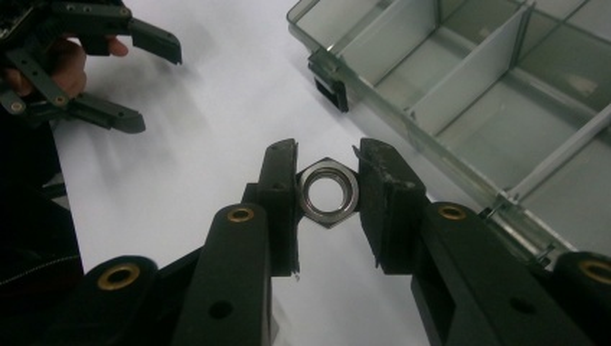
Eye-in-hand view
how far the spot at pixel x=460, y=224 from the shiny silver nut at pixel x=327, y=192
Answer in mm.
109 mm

what depth is the shiny silver nut at pixel x=327, y=192 at
Answer in mm.
176 mm

What is the distance between the camera and the spot at pixel x=264, y=41 (mm)?
241 mm

